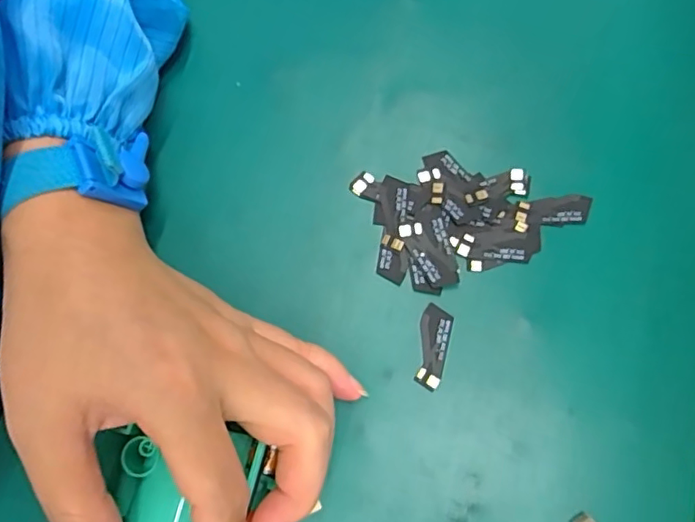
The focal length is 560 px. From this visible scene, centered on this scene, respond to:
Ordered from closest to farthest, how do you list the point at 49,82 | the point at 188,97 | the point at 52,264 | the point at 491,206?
the point at 52,264 < the point at 49,82 < the point at 491,206 < the point at 188,97

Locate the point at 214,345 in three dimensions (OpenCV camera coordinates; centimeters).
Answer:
(-4.9, 3.1, 20.7)

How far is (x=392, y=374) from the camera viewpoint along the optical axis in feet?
0.832

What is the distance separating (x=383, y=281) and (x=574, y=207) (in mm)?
98

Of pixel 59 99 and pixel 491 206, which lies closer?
pixel 59 99

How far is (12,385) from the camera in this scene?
19.4 cm

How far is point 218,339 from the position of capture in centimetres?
21.0

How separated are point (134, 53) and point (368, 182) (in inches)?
4.71

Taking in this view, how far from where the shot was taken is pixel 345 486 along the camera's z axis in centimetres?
24.1

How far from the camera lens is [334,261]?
0.872ft

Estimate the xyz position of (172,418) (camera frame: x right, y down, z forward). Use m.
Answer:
(-0.057, 0.052, 0.184)

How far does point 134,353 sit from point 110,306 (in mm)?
21

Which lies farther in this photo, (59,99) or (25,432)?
(59,99)

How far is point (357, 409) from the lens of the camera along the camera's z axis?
0.250m

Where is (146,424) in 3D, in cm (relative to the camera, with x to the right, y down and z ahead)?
(-6.7, 5.4, 18.7)

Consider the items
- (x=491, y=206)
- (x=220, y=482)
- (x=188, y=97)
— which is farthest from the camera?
(x=188, y=97)

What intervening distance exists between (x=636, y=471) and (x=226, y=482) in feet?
0.566

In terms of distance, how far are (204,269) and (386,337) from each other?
91 millimetres

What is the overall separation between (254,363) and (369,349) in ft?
0.210

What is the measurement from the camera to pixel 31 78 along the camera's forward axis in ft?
0.731

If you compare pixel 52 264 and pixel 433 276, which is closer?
pixel 52 264

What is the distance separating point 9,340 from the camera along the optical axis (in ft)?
0.644

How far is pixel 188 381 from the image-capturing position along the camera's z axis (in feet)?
0.620
